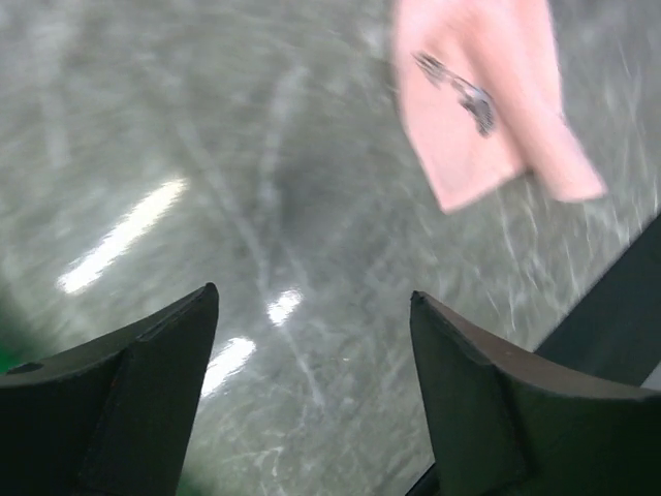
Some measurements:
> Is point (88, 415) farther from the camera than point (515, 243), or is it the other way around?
Point (515, 243).
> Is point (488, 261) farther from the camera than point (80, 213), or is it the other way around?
Point (488, 261).
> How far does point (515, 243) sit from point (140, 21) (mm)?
~324 mm.
